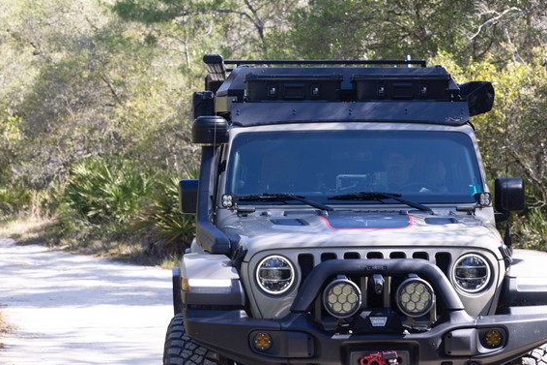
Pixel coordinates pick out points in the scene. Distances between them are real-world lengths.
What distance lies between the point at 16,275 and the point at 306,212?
15.4m

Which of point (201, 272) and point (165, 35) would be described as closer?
point (201, 272)

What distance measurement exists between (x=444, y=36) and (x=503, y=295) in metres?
11.8

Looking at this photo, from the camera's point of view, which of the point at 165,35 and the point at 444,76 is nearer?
the point at 444,76

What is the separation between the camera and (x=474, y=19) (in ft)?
49.6

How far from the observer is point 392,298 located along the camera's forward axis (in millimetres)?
5379

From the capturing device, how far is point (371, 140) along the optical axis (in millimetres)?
6803

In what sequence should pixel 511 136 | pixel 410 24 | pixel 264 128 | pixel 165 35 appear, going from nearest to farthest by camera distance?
1. pixel 264 128
2. pixel 511 136
3. pixel 410 24
4. pixel 165 35

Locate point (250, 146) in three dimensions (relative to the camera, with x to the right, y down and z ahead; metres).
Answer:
(-0.15, -0.23, 6.82)

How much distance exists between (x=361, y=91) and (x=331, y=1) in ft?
38.1

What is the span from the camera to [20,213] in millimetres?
34286

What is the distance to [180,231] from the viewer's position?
69.5ft

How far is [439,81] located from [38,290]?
39.8 ft

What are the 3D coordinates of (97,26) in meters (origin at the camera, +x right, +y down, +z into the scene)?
(-6.06, -5.36, 36.03)

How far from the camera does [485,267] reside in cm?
554

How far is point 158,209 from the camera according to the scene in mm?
21965

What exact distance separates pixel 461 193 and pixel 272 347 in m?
1.94

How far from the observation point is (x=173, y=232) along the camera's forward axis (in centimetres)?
2139

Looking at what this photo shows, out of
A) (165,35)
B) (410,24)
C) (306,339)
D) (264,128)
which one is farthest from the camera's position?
(165,35)

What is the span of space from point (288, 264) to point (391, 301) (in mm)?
577

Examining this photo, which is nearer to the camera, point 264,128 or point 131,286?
point 264,128

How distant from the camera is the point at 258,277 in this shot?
217 inches

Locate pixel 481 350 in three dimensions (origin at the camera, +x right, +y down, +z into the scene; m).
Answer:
(1.07, 0.87, 5.33)
